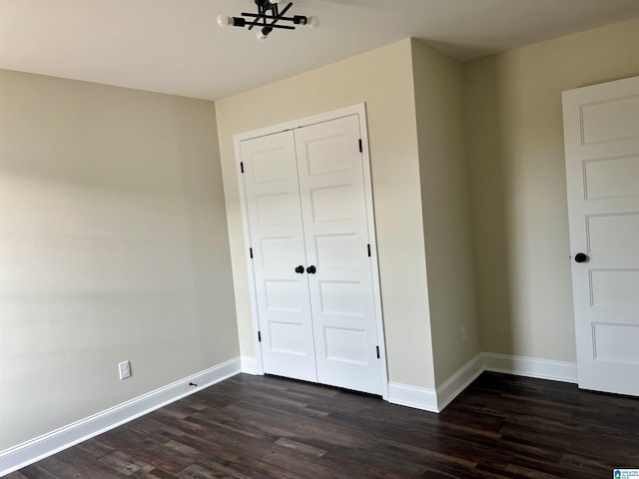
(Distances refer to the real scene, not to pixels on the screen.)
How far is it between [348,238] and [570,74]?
72.9 inches

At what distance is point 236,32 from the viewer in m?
2.45

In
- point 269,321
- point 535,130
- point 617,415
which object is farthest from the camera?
point 269,321

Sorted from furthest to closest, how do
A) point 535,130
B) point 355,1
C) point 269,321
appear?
point 269,321, point 535,130, point 355,1

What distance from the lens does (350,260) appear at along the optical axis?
321cm

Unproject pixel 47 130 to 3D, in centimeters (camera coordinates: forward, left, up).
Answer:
(283, 173, 69)

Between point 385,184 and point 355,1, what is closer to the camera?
point 355,1

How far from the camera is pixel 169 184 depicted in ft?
11.4

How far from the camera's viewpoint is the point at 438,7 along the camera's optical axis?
92.9 inches

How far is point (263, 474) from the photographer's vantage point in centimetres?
238

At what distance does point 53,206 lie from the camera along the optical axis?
2.84 metres

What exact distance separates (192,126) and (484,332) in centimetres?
290

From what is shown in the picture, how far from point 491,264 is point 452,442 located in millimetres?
1440

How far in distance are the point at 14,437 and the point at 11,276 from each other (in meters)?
0.95

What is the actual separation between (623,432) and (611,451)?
247 mm

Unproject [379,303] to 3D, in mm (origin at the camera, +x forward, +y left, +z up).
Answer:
(3084, -419, -446)

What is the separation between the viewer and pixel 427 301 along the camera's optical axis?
9.45ft

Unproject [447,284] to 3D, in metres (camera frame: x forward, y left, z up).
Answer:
(3.10, -0.89, -0.32)

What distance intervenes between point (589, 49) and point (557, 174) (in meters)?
0.82

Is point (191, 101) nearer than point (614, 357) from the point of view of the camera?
No

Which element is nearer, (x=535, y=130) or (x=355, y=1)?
(x=355, y=1)

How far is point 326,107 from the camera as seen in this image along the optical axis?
319 cm

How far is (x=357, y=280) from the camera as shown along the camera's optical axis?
3189 mm
